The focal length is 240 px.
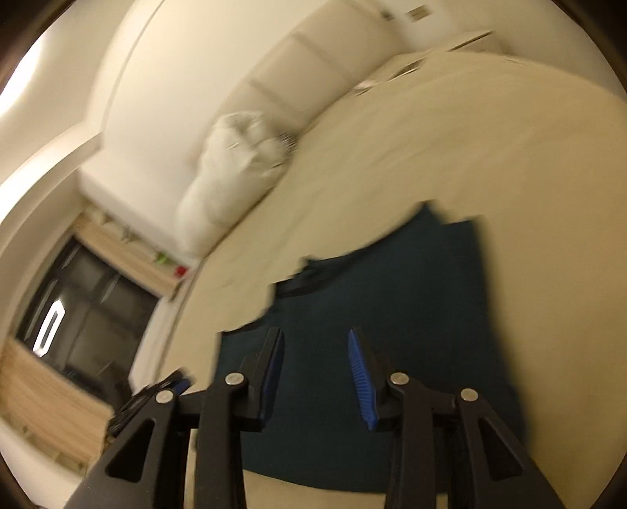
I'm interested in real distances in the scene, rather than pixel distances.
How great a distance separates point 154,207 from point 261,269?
2222 mm

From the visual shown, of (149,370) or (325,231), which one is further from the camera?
(149,370)

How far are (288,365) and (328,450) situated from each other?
0.409ft

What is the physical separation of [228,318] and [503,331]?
0.595 m

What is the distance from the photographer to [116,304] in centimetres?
221.1

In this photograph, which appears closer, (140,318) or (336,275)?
(336,275)

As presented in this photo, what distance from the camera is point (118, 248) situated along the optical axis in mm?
2205

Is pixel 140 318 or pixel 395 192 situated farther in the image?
pixel 140 318

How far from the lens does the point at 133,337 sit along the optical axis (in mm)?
2241

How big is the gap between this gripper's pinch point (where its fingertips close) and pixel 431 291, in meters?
0.106

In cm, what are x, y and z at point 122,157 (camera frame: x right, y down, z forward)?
(-206.7, -122.8, 177.9)

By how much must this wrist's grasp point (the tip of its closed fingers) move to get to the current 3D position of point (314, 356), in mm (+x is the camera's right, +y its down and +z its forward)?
(-1, 54, 117)

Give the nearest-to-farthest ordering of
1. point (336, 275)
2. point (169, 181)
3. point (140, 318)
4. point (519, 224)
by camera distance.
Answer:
point (519, 224) < point (336, 275) < point (169, 181) < point (140, 318)

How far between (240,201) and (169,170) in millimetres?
1491

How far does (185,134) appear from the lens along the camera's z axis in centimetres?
165.6

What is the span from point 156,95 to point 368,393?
8.060ft

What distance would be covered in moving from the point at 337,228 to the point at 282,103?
1403 mm

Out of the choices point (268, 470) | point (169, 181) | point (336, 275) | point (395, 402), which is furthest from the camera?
point (169, 181)

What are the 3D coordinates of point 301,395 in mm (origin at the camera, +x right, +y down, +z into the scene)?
(-14, 128, 226)

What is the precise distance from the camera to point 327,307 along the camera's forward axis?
27.5cm

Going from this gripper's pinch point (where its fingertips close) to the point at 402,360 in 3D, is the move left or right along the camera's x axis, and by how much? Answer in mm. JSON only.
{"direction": "right", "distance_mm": 64}

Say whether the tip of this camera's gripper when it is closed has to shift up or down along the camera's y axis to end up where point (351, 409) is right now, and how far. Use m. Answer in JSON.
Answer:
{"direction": "down", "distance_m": 0.076}

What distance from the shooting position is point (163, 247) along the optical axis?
220.6 centimetres

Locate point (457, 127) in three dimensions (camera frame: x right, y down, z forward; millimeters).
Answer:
(225, -225, 282)

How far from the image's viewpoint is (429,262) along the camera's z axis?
198 millimetres

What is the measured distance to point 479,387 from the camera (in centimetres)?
10.9

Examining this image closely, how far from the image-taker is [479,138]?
0.778ft
